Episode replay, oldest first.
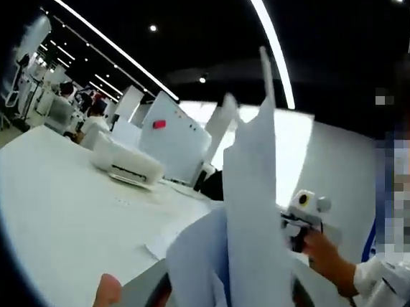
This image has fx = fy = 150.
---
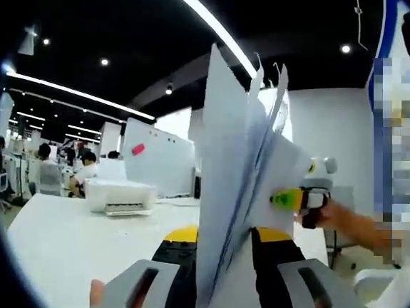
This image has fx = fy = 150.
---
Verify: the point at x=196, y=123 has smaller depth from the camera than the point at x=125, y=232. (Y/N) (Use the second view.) N
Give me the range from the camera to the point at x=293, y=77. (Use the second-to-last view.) 2.02 m
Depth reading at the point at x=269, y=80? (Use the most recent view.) 2.48 m
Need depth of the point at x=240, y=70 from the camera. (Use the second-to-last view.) 2.52 m
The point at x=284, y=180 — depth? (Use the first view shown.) 2.26 m
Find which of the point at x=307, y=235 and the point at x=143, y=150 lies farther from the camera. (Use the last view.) the point at x=143, y=150
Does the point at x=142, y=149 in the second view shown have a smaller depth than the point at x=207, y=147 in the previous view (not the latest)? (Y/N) Y
